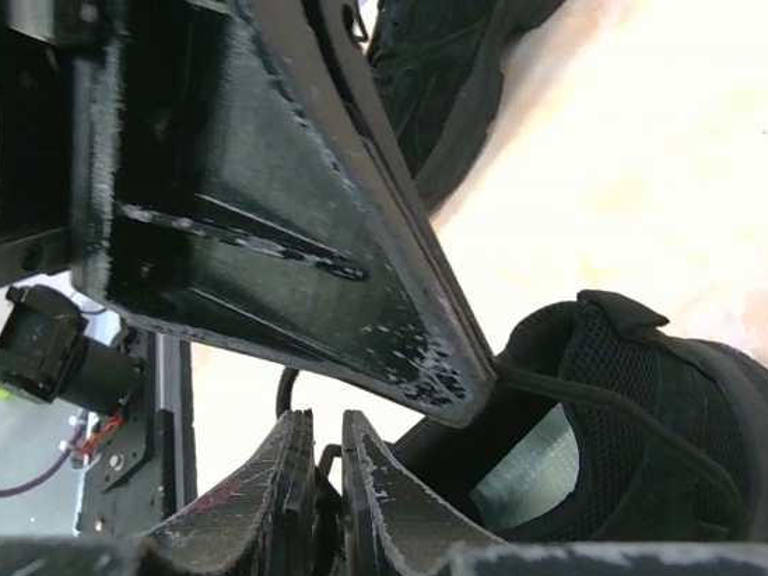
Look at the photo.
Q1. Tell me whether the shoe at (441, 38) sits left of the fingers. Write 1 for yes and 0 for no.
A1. 0

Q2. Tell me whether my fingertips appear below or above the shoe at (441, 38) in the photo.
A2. below

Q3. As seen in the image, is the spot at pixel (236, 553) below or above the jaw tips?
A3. below

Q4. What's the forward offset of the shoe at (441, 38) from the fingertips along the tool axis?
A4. ~11.7 inches

